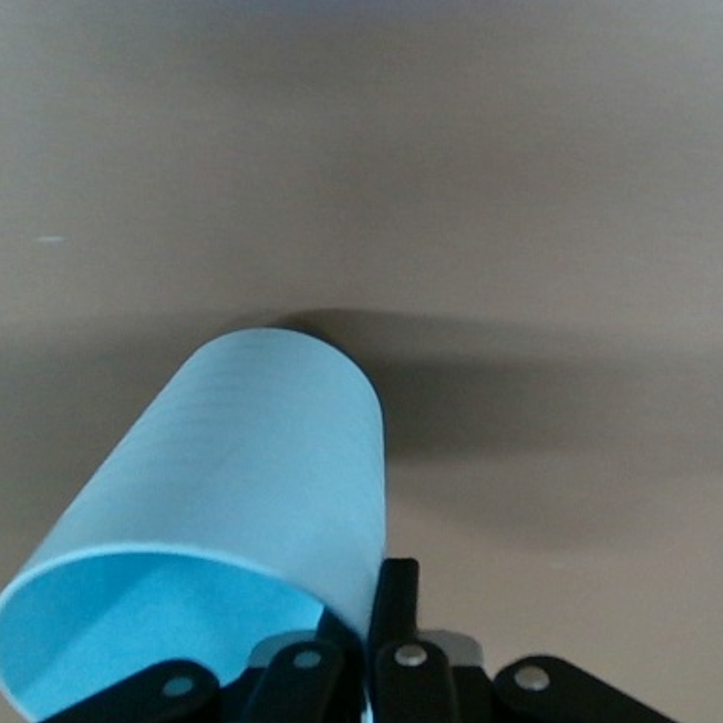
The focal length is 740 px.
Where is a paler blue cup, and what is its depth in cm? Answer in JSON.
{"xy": [229, 521], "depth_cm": 12.9}
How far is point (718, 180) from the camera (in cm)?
16.8
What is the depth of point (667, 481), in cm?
21.1
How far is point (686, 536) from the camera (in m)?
0.220
